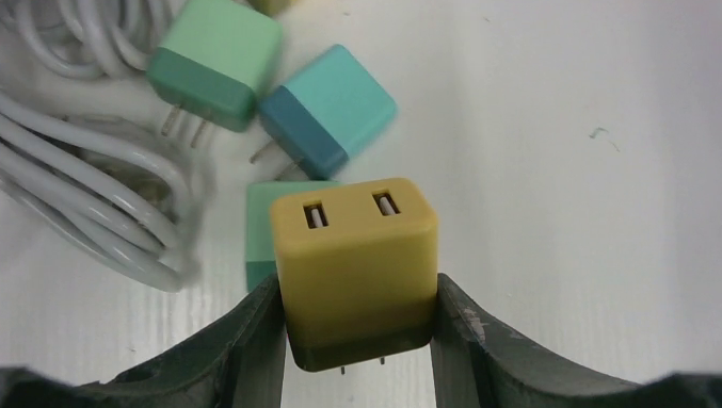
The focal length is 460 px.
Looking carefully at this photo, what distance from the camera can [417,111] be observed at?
223 mm

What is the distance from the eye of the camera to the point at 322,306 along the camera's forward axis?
0.364 feet

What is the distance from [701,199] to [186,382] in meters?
0.273

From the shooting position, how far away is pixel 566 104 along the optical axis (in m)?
0.237

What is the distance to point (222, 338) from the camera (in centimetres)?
9.3

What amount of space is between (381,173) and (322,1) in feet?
0.285

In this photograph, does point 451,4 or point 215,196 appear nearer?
point 215,196

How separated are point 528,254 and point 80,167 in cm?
19.3

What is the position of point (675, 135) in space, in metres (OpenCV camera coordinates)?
(0.169, -0.037, 0.245)

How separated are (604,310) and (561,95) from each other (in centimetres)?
11.1

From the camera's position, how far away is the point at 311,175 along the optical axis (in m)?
0.199

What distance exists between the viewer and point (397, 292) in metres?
0.113

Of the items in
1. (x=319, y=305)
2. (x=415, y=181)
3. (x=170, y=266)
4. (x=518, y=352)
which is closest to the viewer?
(x=518, y=352)

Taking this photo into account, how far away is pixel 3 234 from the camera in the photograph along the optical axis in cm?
18.6

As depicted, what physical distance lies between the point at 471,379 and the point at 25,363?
0.183 meters

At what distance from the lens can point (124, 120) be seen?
192mm

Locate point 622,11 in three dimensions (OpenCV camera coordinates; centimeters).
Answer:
(14.2, -10.4, 25.1)

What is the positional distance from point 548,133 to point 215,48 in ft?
0.530

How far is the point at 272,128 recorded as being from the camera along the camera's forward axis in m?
0.196

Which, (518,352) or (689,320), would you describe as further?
(689,320)

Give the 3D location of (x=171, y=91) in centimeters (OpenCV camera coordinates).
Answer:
(-7.6, -4.5, 18.7)

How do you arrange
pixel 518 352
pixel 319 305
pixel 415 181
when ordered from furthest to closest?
pixel 415 181, pixel 319 305, pixel 518 352

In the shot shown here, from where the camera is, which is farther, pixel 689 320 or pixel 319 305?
pixel 689 320
